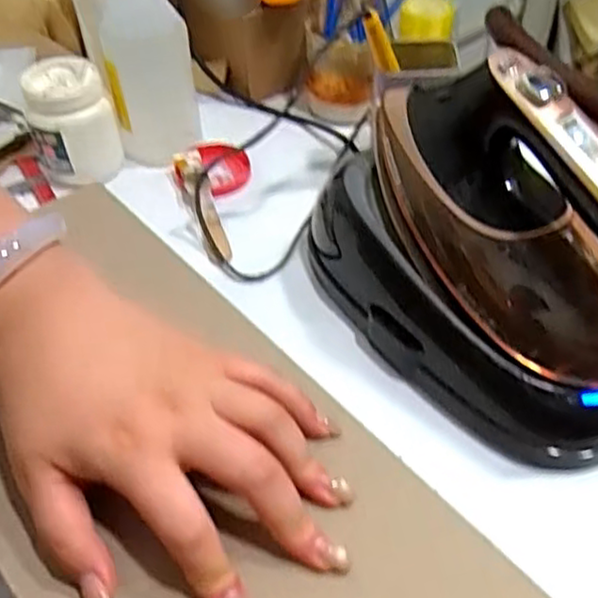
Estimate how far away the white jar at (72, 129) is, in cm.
64.6
